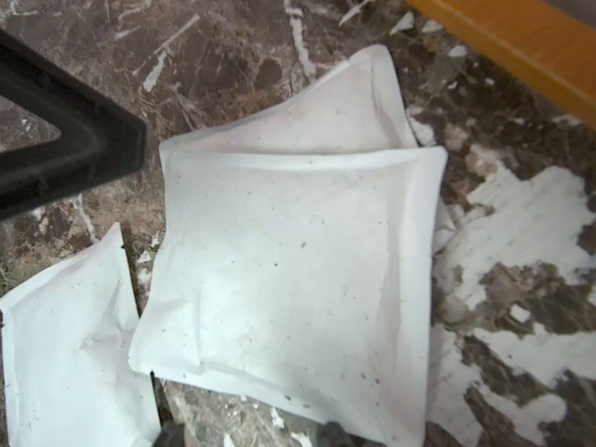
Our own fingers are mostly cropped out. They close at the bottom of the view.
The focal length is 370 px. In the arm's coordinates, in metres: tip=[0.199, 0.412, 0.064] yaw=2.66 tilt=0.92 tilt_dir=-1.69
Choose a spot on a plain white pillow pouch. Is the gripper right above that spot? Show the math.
Plain white pillow pouch: pixel (81, 403)
Spot straight below the gripper: (307, 429)
Error right in the picture ≈ -0.105 m
Error up in the picture ≈ 0.006 m
Picture right, in the arm's axes = (cos(yaw), sin(yaw)) = (cos(2.66), sin(2.66)) = (-0.886, 0.463)
Picture up, in the arm's axes = (-sin(yaw), cos(yaw)) = (-0.463, -0.886)
Move = error right · picture right + error up · picture up = -0.105 · (-0.886, 0.463) + 0.006 · (-0.463, -0.886) = (0.090, -0.054) m
New position = tip + move = (0.199, 0.412) + (0.090, -0.054) = (0.289, 0.358) m
Distance to move = √(0.090² + (-0.054)²) = 0.105 m
Lined up (within 0.02 m)? 0.105 ≥ 0.02, so no
